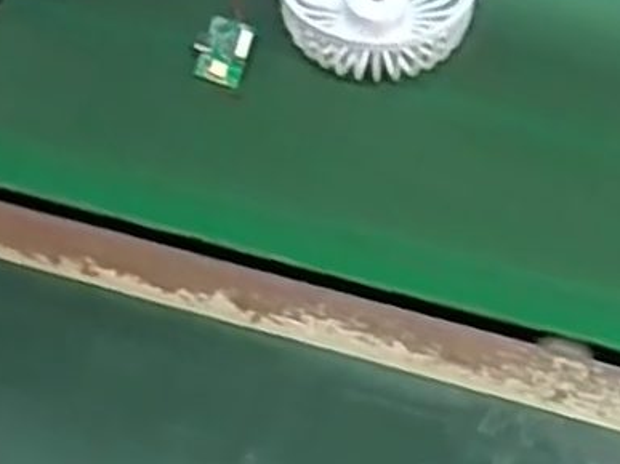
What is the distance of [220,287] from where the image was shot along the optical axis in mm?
442

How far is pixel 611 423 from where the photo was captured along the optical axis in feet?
1.307

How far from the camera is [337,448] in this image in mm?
390

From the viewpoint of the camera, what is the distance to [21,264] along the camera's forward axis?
1.399ft

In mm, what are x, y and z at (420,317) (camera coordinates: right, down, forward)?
(44, 34, 432)

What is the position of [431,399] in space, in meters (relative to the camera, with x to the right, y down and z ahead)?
(0.045, 0.062, 0.402)

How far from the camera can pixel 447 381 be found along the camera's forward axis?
1.346ft

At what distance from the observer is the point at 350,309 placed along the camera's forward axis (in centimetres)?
43.5

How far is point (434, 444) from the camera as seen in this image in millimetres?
392

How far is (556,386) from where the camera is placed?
409mm

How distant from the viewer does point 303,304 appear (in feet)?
1.435
